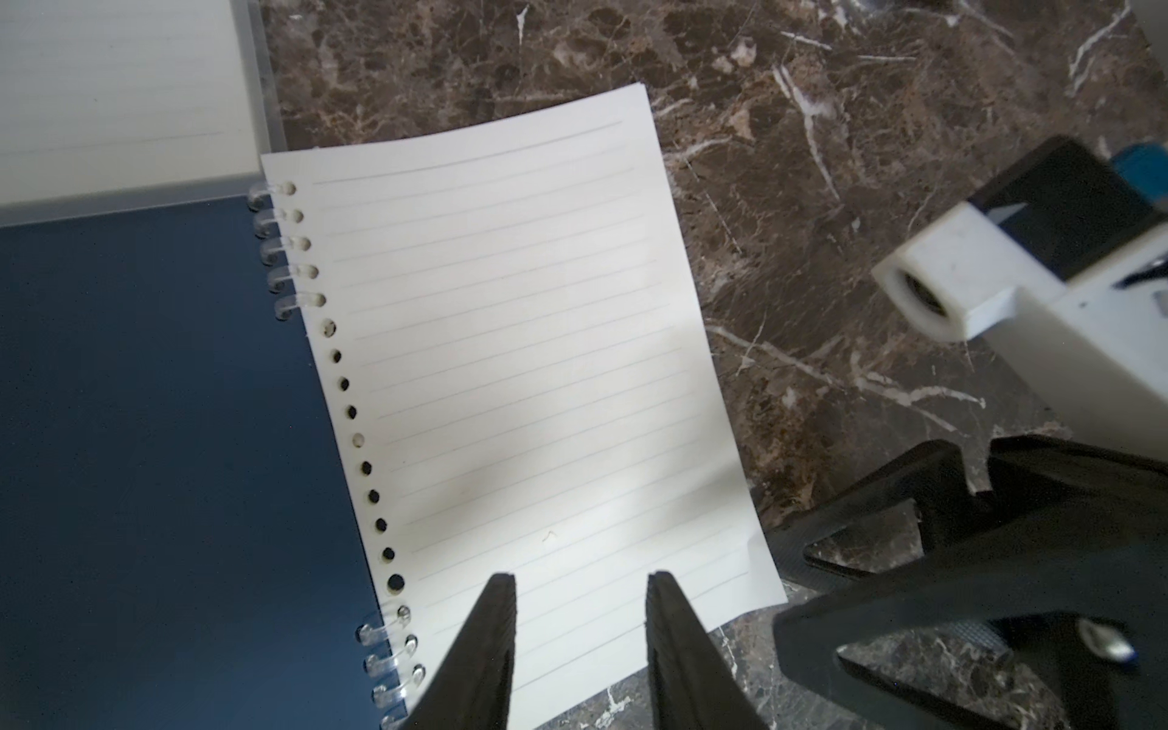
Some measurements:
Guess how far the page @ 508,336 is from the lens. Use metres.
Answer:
It's 0.163m away.
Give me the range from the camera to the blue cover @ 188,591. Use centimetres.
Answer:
The depth is 13.3cm.
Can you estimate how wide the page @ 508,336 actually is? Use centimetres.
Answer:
I'd say 15.0cm.
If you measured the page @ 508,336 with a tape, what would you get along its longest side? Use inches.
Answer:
About 8.4in.
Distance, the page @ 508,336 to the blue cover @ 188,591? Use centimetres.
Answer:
Just about 13.1cm.
